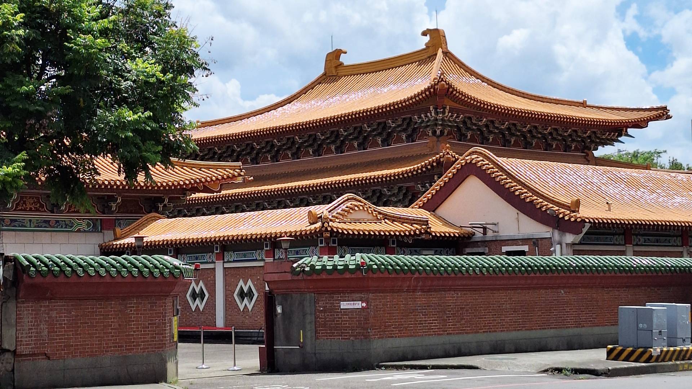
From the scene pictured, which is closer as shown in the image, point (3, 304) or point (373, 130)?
point (3, 304)

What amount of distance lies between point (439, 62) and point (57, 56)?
21.0 m

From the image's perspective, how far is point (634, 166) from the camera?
136ft

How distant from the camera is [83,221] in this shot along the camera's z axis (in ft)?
91.2

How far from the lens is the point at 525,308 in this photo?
2195 cm

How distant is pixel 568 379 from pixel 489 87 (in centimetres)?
2342

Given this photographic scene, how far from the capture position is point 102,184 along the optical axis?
26.7 metres

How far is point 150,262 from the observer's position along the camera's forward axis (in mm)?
16656

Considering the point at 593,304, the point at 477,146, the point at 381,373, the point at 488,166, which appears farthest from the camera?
the point at 477,146

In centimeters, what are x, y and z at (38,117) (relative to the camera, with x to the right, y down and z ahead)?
(-598, -150, 1880)

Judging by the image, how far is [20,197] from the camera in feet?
86.3

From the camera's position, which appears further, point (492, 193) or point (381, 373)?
point (492, 193)

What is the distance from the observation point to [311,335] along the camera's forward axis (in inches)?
757

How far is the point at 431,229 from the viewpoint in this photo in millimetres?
27781

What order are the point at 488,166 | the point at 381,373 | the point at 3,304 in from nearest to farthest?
the point at 3,304 → the point at 381,373 → the point at 488,166

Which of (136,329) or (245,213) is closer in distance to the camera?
(136,329)

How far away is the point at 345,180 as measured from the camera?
111 ft

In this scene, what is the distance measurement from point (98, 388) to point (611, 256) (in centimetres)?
1363

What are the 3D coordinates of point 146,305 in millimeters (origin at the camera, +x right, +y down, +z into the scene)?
(-3432, 1922, 16656)

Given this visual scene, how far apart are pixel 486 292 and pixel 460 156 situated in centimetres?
1191

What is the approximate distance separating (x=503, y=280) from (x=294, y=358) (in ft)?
17.1

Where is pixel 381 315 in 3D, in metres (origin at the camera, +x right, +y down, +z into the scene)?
(0.71, 2.43, 19.42)

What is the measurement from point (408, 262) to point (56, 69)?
319 inches
